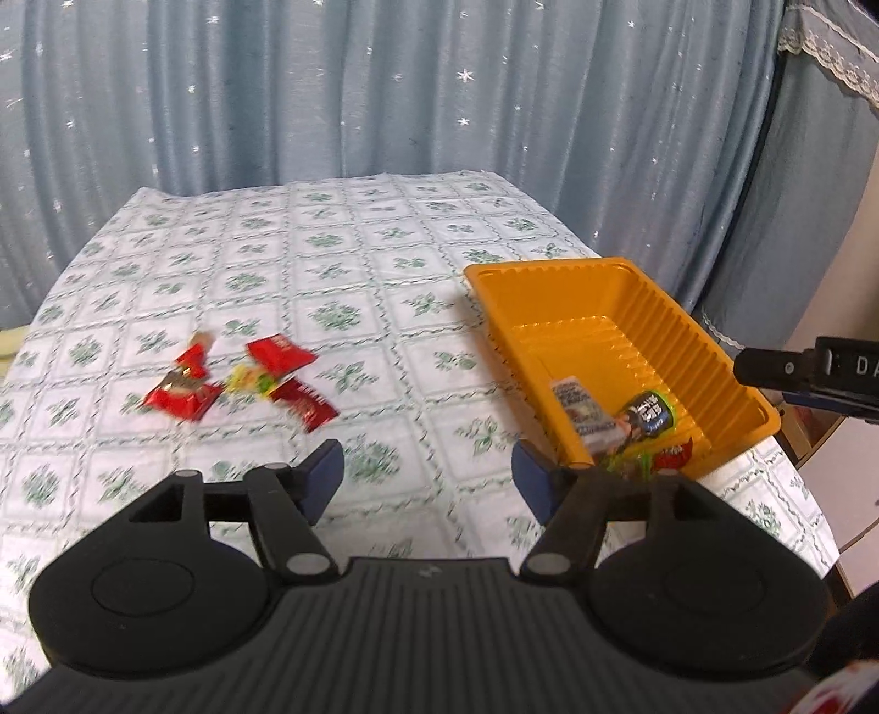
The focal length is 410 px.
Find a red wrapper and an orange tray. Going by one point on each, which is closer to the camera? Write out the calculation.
Red wrapper: pixel (276, 353), depth ≈ 33.9 cm
Orange tray: pixel (593, 321), depth ≈ 45.6 cm
Comparison: 33.9 < 45.6
Closer: red wrapper
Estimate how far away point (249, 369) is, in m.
0.35
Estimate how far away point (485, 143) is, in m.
0.81
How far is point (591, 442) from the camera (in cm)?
28.0
